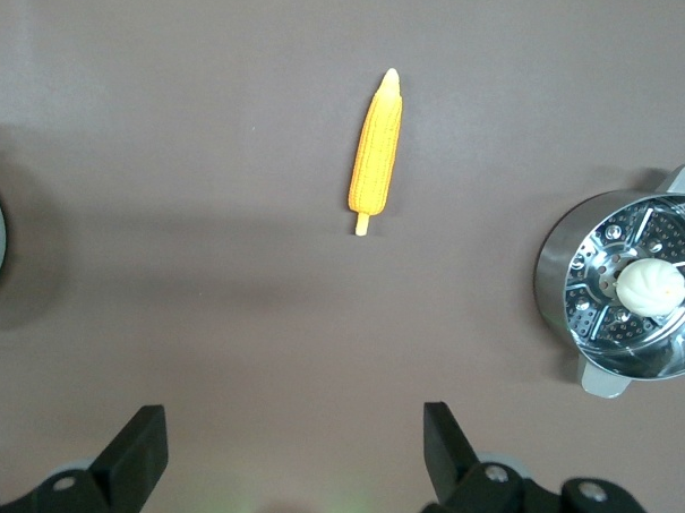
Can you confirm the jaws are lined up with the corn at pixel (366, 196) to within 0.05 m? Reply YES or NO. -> NO.
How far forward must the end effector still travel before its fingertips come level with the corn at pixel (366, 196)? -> 15.5 in.
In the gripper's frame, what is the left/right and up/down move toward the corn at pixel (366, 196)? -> 2.6 in right; 3.2 in up.
